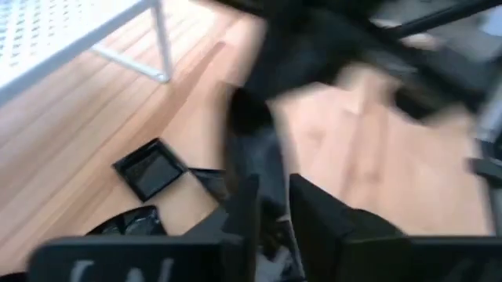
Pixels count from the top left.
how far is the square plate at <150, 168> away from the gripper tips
23.1 cm
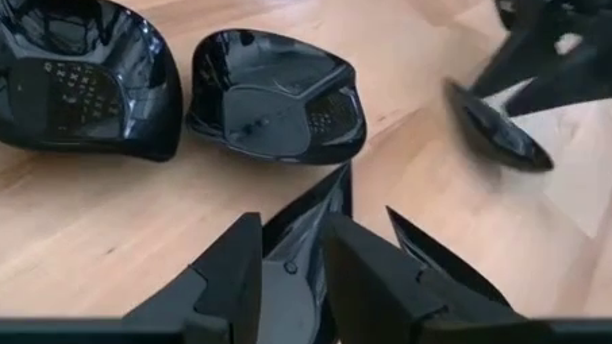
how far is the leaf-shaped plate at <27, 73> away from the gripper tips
12.8 cm
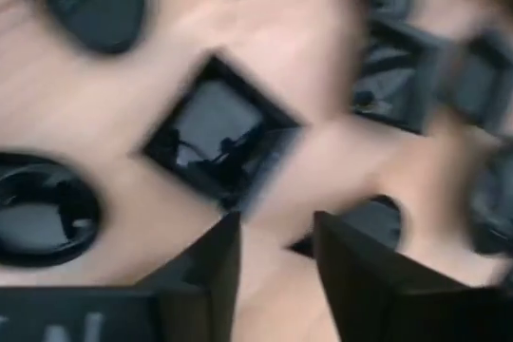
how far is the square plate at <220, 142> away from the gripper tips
6.8 cm
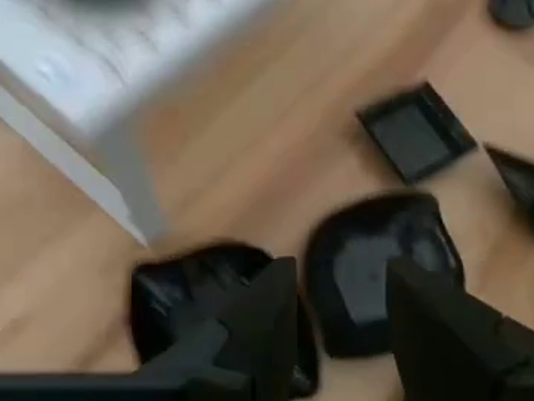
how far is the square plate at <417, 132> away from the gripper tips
23.5 cm
